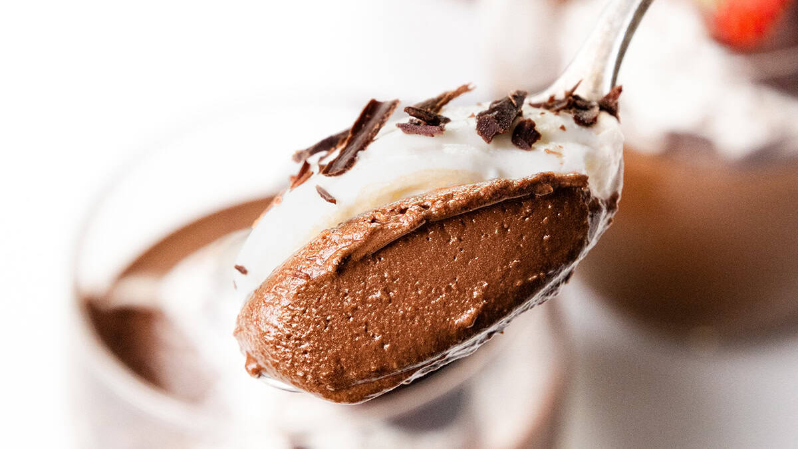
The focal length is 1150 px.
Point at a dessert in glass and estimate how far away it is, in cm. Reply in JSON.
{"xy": [195, 313], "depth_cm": 17.7}
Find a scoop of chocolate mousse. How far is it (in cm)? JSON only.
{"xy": [414, 285], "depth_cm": 14.0}
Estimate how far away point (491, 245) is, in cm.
14.0
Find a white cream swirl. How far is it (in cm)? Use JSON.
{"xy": [429, 171], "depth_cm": 14.3}
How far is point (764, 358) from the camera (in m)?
0.202
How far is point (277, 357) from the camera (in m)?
0.144
